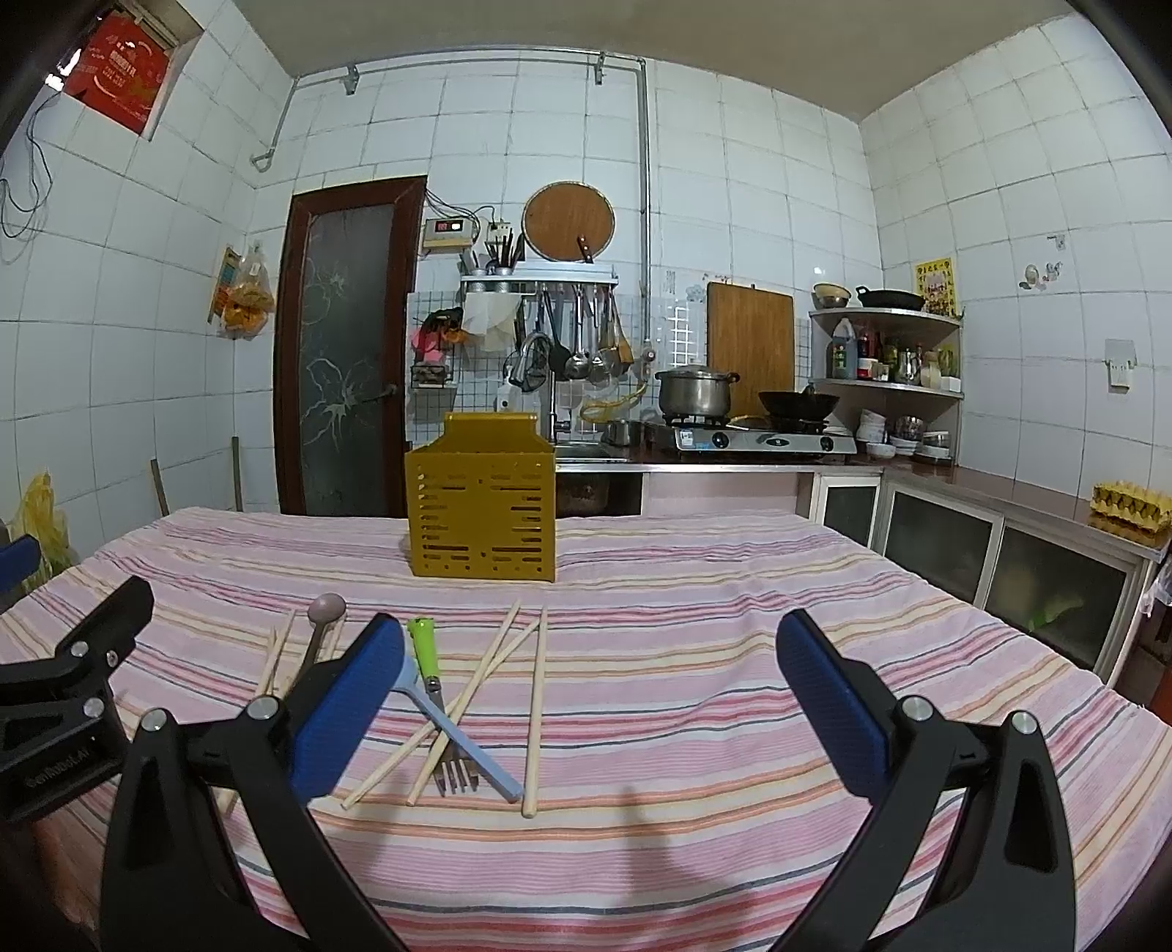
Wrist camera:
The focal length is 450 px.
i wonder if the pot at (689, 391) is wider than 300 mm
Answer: No.
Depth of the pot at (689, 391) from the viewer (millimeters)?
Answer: Approximately 1412 mm.
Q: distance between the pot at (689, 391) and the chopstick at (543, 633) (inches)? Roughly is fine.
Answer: Approximately 47 in.
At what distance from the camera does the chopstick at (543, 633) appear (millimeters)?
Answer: Approximately 338 mm.
